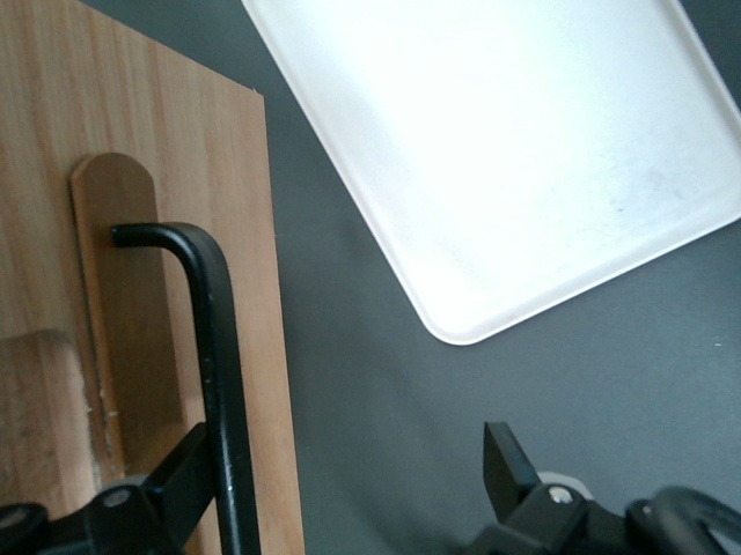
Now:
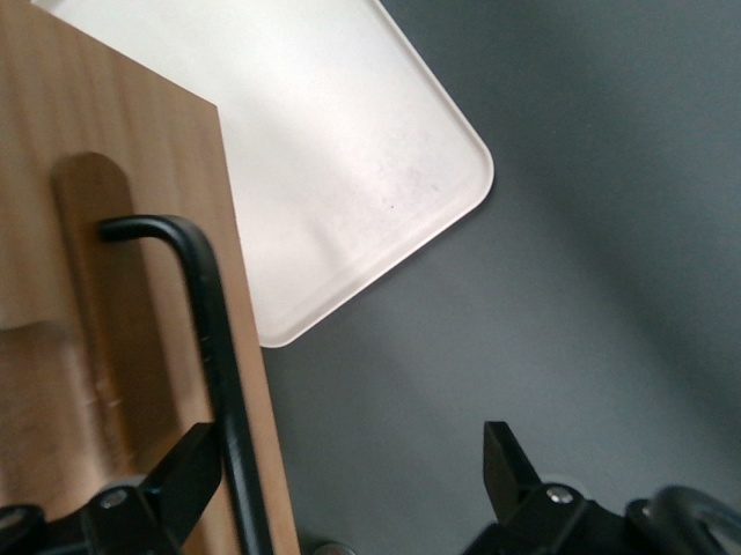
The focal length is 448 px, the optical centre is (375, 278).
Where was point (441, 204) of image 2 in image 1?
[683, 212]
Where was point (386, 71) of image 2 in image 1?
[644, 55]
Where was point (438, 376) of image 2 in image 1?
[639, 400]
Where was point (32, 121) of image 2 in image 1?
moved
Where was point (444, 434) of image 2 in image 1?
[633, 463]
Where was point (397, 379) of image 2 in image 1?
[590, 397]
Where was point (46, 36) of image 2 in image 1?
moved
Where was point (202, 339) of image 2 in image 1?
moved
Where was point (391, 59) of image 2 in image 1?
[654, 42]
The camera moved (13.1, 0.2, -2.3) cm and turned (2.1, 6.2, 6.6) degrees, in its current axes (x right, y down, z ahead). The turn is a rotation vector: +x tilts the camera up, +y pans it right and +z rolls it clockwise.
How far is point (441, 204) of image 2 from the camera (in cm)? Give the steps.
Same point in image 1: (683, 212)
Lens distortion: small
Without the rotation = (683, 212) rotated by (-2.1, -6.2, -6.6) degrees = (607, 202)
Parallax in x = 607 − 441 = 166 px
Pixels from centre = 607 − 375 = 232 px
Depth = (focal length × move right − pixels from centre × move ahead) / parallax = (448 × 13.1 − 232 × (-2.3)) / 166 = (5868.8 − (-533.6)) / 166 = 6402.4 / 166 = 38.6 cm
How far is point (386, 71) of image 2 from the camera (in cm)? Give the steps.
Same point in image 1: (644, 55)
Lens distortion: small
Without the rotation = (644, 55) rotated by (-2.1, -6.2, -6.6) degrees = (554, 62)
Parallax in x = 554 − 386 = 168 px
Pixels from centre = 554 − 375 = 179 px
Depth = (focal length × move right − pixels from centre × move ahead) / parallax = (448 × 13.1 − 179 × (-2.3)) / 168 = (5868.8 − (-411.7)) / 168 = 6280.5 / 168 = 37.4 cm
